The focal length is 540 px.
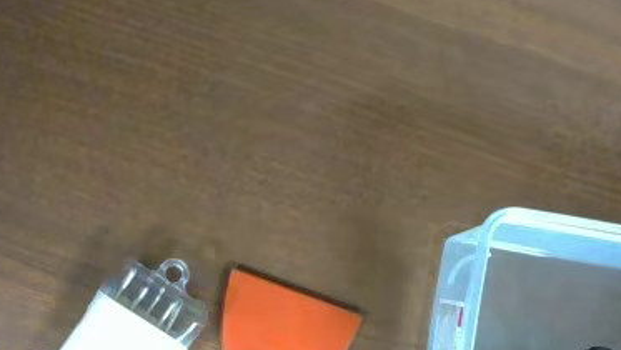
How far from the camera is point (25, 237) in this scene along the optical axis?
1.217 feet

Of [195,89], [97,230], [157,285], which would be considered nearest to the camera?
[157,285]

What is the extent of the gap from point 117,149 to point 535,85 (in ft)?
1.059

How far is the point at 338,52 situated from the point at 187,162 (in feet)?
0.462

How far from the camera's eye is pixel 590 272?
405 millimetres

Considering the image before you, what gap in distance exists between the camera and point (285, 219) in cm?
38.9

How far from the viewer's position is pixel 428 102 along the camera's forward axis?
1.363ft

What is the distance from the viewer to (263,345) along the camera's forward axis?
0.363 metres

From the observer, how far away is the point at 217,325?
0.372 meters

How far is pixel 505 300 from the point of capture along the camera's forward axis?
0.395m

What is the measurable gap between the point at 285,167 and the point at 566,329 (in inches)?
9.53

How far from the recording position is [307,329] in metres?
0.369

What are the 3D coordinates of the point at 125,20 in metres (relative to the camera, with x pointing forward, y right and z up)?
(0.405, -0.136, 0.114)

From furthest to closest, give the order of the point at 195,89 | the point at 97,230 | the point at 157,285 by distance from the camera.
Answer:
the point at 195,89, the point at 97,230, the point at 157,285

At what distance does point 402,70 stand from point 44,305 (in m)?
0.306

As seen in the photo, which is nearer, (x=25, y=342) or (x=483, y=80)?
(x=25, y=342)

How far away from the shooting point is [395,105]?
1.353 ft

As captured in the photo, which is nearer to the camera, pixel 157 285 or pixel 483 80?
pixel 157 285

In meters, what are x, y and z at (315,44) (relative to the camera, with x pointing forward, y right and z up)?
(0.415, 0.004, 0.099)

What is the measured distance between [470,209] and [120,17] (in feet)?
0.974

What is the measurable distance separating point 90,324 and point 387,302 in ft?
0.650

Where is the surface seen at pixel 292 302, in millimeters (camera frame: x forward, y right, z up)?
(372, -13, -88)
